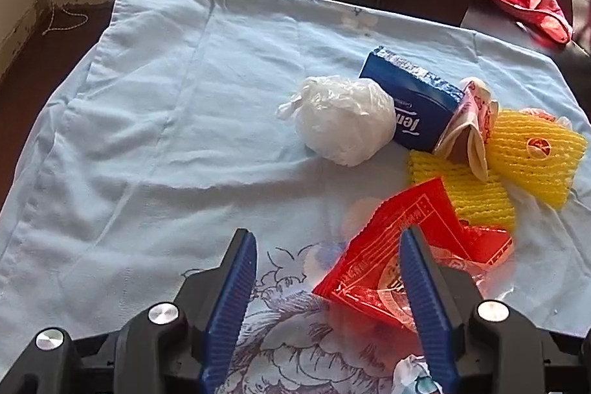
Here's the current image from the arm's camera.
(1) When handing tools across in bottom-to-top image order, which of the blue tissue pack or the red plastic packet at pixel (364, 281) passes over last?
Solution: The blue tissue pack
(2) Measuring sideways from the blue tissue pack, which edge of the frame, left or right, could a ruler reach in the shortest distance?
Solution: Right
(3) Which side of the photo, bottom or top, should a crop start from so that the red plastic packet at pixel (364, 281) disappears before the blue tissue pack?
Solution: Bottom
